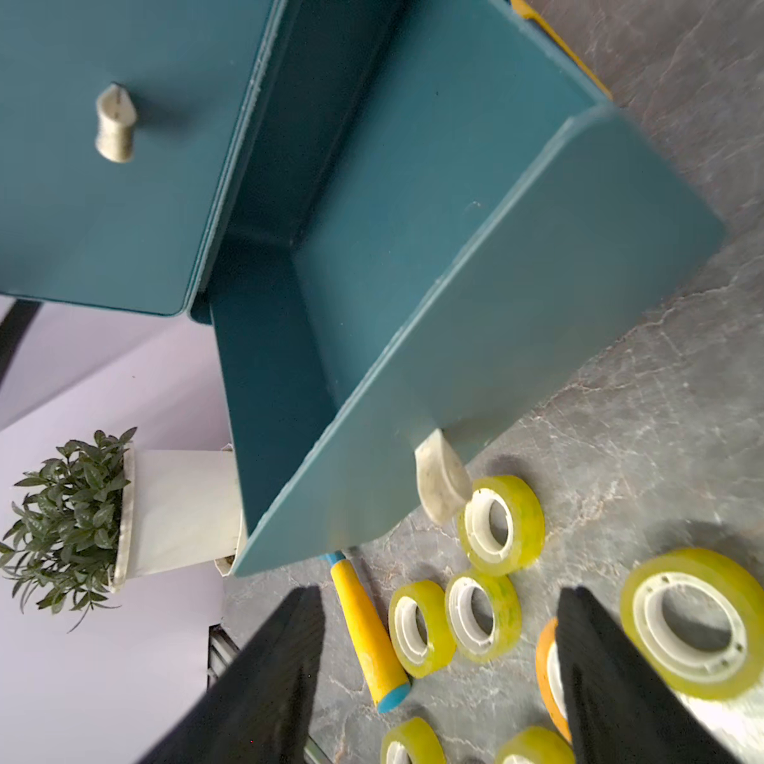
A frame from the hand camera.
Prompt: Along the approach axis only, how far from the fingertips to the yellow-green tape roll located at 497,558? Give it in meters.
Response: About 0.097 meters along the axis.

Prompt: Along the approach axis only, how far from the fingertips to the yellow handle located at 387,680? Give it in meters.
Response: About 0.107 meters along the axis.

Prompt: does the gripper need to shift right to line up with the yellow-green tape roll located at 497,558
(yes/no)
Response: Yes

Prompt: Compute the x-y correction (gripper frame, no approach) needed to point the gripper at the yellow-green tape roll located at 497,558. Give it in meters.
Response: Move the gripper 0.032 meters right and 0.092 meters down.

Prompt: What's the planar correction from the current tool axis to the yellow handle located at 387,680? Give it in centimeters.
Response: The alignment correction needed for the yellow handle located at 387,680 in the gripper's frame is 3.2 centimeters left and 21.2 centimeters down.

